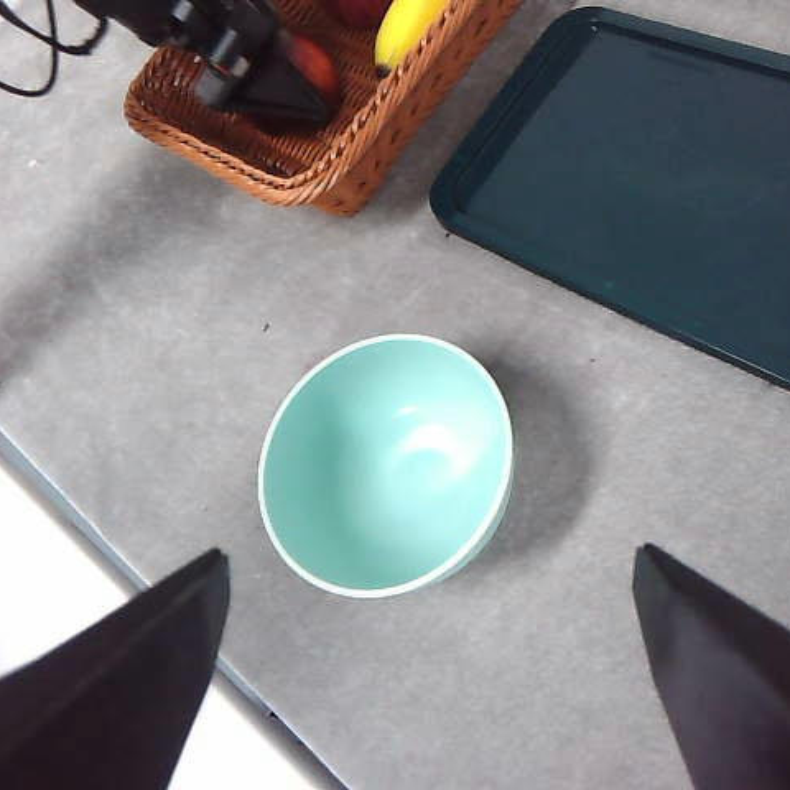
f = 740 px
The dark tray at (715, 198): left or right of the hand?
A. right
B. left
A. right
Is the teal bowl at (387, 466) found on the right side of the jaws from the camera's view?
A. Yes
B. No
B. No
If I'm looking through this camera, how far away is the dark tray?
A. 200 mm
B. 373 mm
B. 373 mm
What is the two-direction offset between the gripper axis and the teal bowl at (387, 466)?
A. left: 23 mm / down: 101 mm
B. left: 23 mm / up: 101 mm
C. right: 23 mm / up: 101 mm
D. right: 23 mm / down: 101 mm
A. left: 23 mm / down: 101 mm
